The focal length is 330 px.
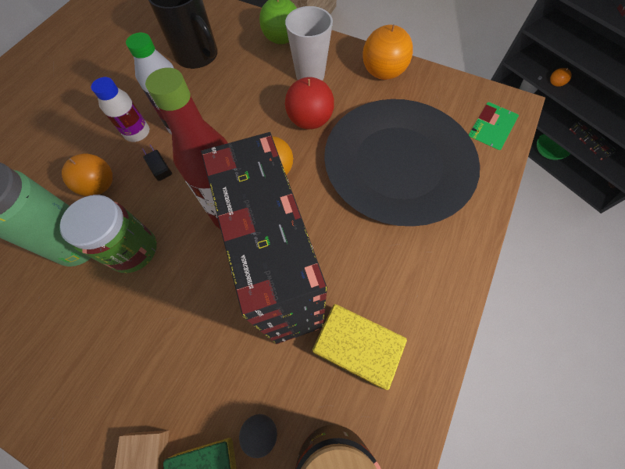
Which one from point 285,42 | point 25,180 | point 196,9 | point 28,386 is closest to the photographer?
point 25,180

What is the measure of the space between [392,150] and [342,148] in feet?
0.259

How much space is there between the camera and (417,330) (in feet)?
1.338

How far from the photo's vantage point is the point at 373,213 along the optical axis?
457 millimetres

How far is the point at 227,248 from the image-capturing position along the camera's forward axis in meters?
0.237

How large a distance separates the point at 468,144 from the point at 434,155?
5.2 cm

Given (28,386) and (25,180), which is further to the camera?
(28,386)

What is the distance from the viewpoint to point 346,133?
51.7 centimetres

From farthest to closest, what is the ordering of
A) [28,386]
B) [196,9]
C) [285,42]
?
[285,42]
[196,9]
[28,386]

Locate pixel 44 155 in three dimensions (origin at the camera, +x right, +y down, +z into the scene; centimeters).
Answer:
(-42.7, -12.5, 52.2)

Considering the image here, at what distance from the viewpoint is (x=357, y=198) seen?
468 millimetres

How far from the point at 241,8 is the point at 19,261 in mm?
596

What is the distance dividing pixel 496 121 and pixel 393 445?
0.499m

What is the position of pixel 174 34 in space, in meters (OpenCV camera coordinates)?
(-0.226, -0.327, 0.538)

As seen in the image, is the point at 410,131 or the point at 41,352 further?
the point at 410,131

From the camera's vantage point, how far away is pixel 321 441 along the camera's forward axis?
28.4cm

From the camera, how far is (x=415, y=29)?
190.2 centimetres

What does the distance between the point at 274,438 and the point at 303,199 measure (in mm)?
300

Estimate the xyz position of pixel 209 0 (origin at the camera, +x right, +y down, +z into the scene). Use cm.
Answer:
(-21.1, -48.0, 67.4)

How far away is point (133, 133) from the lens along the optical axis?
0.515m

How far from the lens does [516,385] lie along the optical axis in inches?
45.33

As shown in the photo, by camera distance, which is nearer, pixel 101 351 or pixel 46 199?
pixel 46 199

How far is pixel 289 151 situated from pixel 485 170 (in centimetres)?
29.9
